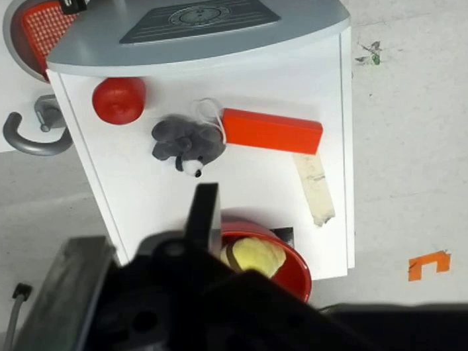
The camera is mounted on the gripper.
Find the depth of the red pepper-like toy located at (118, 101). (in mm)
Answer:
~376mm
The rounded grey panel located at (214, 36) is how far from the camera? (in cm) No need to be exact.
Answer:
~40cm
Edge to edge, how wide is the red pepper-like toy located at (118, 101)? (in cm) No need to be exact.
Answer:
~4cm
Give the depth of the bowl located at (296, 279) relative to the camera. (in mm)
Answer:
~494mm
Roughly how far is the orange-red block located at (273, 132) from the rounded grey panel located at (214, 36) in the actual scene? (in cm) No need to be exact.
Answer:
~10cm
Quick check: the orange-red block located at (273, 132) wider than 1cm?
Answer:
yes
